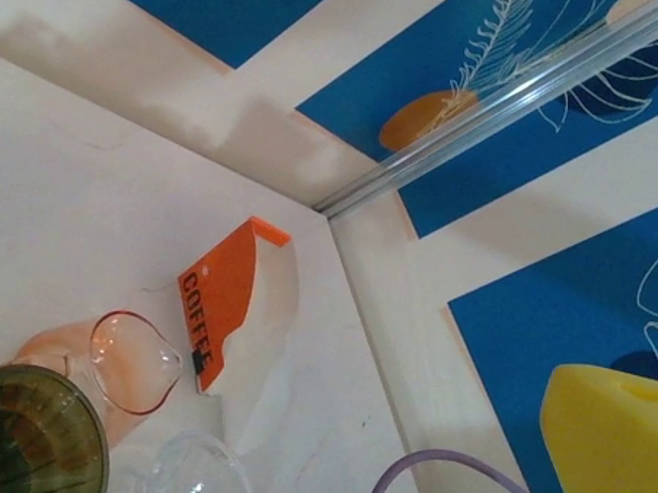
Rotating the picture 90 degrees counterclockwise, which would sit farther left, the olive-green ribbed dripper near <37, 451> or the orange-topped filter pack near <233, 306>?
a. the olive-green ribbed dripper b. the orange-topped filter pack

b. the orange-topped filter pack

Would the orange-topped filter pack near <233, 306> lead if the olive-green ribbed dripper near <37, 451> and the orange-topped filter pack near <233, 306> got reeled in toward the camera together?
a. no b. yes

a. no

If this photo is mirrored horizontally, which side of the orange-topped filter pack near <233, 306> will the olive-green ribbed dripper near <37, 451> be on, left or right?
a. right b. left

a. right

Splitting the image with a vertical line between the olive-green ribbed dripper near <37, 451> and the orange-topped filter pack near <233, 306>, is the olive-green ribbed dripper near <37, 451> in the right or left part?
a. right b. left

b. left

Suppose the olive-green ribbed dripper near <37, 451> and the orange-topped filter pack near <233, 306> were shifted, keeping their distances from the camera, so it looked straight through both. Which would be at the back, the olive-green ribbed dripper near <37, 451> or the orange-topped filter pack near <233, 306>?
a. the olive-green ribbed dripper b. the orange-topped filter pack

b. the orange-topped filter pack

